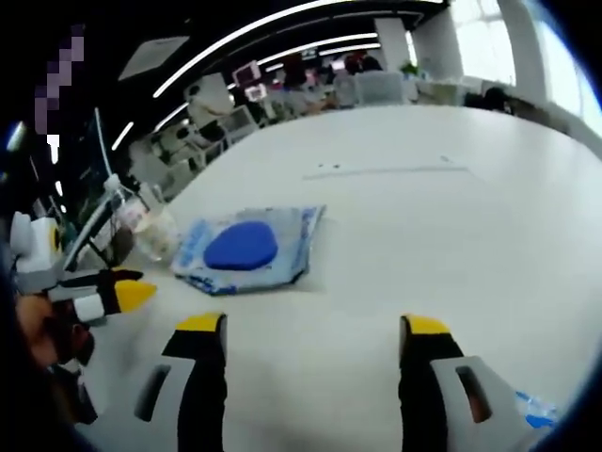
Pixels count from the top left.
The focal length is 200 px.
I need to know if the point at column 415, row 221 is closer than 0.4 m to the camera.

Yes.

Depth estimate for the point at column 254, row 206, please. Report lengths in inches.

12.6 in.

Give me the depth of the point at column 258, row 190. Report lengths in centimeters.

35.8 cm.

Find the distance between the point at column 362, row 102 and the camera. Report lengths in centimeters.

154.4 cm.

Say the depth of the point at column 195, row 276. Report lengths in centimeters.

21.8 cm.

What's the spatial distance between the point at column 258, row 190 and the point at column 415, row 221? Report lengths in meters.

0.273 m.

